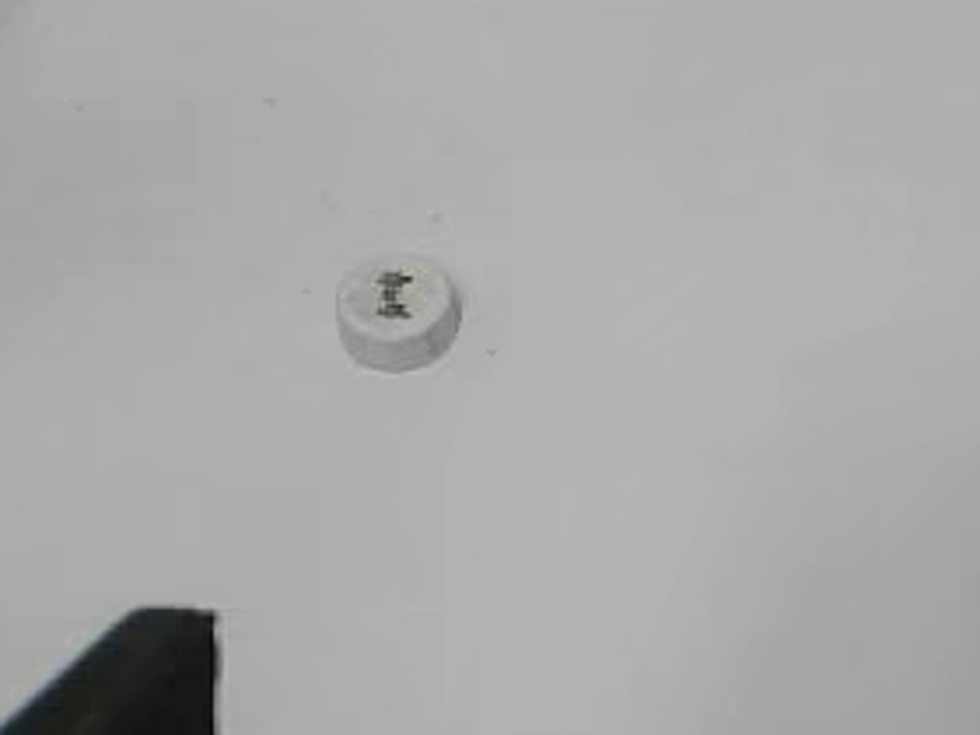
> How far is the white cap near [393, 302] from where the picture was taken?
42.2 centimetres
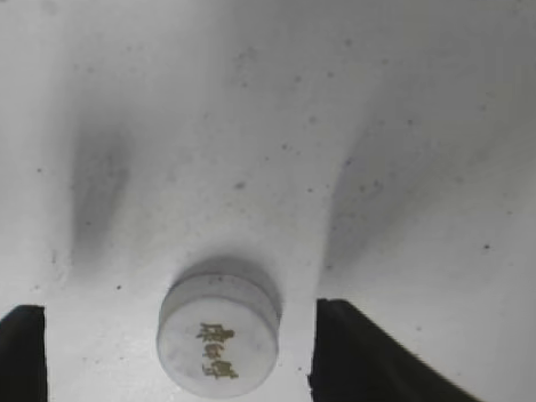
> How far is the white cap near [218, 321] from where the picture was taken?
12.8 centimetres
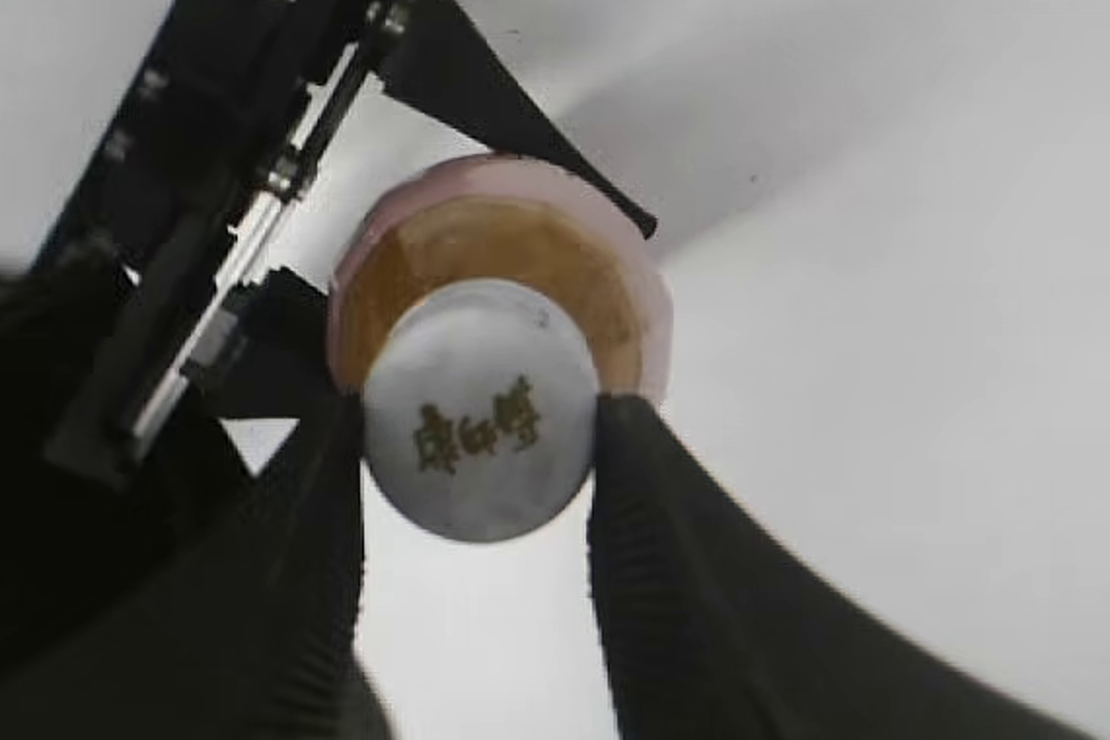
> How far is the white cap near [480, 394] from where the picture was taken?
10.9 centimetres
